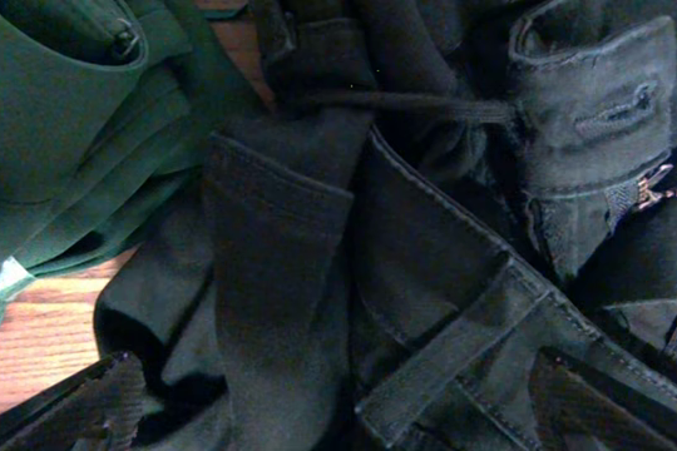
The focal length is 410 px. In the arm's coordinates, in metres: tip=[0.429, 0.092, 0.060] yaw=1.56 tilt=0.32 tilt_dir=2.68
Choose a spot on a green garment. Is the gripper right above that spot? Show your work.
Green garment: pixel (83, 89)
Spot straight below the gripper: (315, 340)
Offset right in the image ~ -0.050 m
Offset up in the image ~ 0.063 m
Image right, in the arm's axes = (cos(yaw), sin(yaw)) = (cos(1.56), sin(1.56)) = (0.011, 1.000)
Image up, in the arm's axes = (-sin(yaw), cos(yaw)) = (-1.000, 0.011)
Move = offset right * image right + offset up * image up = -0.050 * (0.011, 1.000) + 0.063 * (-1.000, 0.011) = (-0.064, -0.049) m
New position = tip + move = (0.429, 0.092) + (-0.064, -0.049) = (0.365, 0.043) m
Distance to move = sqrt((-0.064)**2 + (-0.049)**2) = 0.081 m
Lined up (within 0.02 m)? 0.081 >= 0.02, so no
